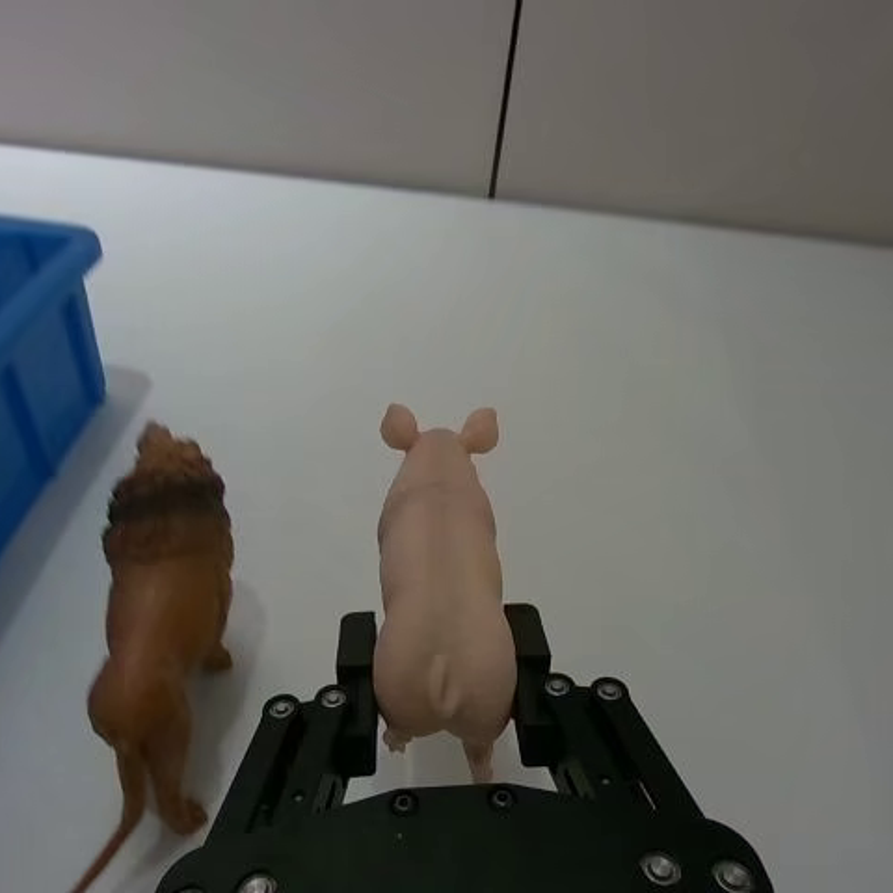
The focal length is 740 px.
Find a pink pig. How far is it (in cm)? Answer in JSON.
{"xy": [436, 542], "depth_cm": 16.1}
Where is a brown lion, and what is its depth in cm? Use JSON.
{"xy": [162, 577], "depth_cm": 18.4}
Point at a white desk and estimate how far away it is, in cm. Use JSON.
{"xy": [758, 371], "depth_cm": 37.6}
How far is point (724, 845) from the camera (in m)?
0.099
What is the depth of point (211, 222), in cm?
44.9
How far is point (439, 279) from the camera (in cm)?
41.9
